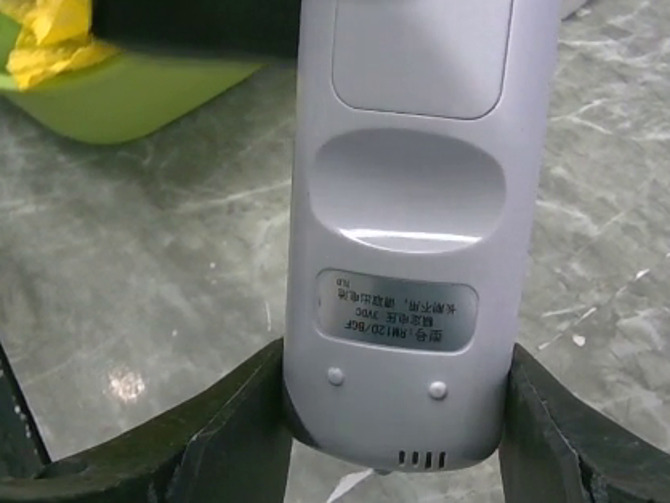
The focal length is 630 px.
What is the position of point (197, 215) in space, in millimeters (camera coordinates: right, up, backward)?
(-81, 21, -395)

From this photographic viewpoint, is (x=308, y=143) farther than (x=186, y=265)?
No

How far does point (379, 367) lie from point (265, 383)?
0.84 inches

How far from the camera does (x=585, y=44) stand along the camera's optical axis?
0.43 metres

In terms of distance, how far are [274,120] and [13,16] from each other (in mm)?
151

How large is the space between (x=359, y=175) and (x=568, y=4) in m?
0.39

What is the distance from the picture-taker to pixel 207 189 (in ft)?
1.32

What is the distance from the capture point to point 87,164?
428 millimetres

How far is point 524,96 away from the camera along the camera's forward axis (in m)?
0.10

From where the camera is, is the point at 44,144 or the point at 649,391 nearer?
the point at 649,391

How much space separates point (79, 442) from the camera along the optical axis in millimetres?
332

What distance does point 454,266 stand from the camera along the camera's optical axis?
4.20 inches

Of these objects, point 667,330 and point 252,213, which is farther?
point 252,213

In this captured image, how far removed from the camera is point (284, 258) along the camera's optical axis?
0.37 m

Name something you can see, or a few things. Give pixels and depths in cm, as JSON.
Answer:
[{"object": "remote control", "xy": [404, 217], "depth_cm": 10.8}]

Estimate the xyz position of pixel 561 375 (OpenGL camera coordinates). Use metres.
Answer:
(0.117, -0.064, -0.311)

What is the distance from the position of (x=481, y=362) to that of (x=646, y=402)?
0.772ft

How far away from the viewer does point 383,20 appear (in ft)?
0.33
